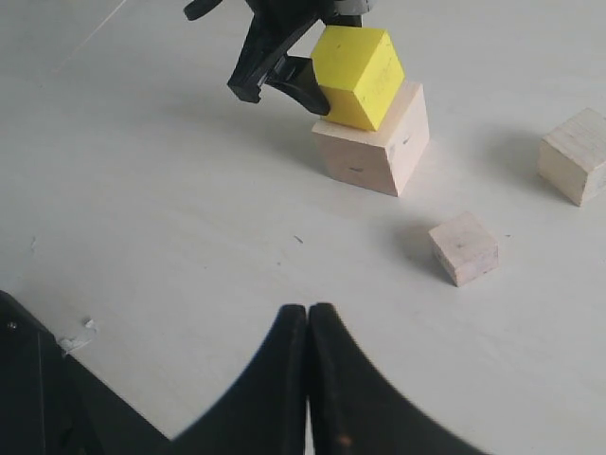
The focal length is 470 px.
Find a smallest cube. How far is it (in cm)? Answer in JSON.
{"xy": [466, 248], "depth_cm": 37.8}
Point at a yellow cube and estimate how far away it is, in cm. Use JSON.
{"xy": [358, 70], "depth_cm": 38.2}
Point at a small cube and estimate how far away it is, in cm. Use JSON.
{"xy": [573, 151], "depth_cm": 38.0}
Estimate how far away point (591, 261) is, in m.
0.38
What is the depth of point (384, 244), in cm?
45.0
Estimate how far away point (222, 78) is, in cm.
68.4
